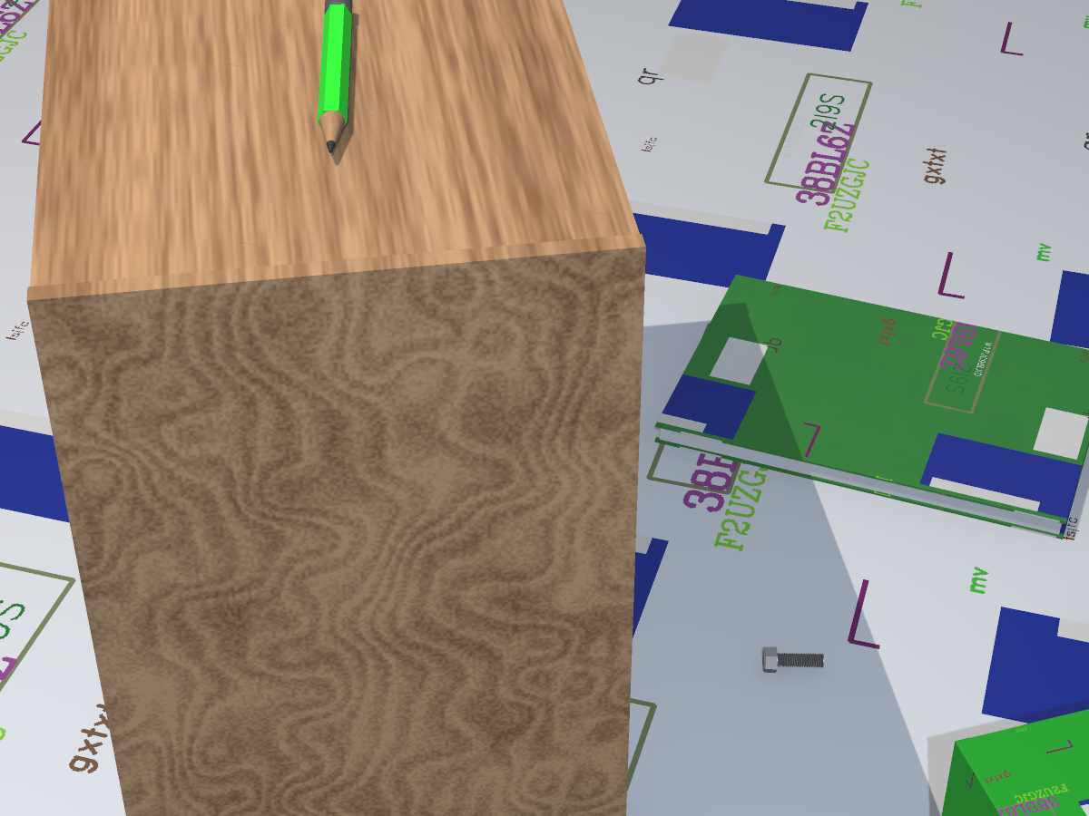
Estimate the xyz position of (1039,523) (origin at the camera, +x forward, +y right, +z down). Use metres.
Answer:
(0.917, 0.216, 0.050)

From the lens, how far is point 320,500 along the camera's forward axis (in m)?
0.657

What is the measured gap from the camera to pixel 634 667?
0.857 m

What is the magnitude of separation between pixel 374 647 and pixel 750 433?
304mm

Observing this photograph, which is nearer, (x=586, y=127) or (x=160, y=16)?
(x=586, y=127)

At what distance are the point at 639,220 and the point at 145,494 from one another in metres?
0.511

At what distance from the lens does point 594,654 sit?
2.357ft

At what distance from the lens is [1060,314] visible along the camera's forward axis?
1045 mm

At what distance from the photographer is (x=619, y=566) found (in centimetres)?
69.4

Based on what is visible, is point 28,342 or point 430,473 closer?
point 430,473

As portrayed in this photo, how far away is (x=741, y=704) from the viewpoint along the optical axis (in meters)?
0.841

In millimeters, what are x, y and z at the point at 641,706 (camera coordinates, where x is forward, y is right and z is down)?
(840, 39, 119)

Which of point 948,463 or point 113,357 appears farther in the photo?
point 948,463

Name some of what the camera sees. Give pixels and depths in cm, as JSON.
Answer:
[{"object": "pencil", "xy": [335, 70], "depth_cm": 67.8}]

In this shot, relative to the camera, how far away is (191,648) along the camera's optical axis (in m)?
0.689

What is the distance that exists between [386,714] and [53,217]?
0.209 metres

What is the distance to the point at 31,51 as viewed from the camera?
4.104 ft

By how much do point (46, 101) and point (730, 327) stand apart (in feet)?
1.398
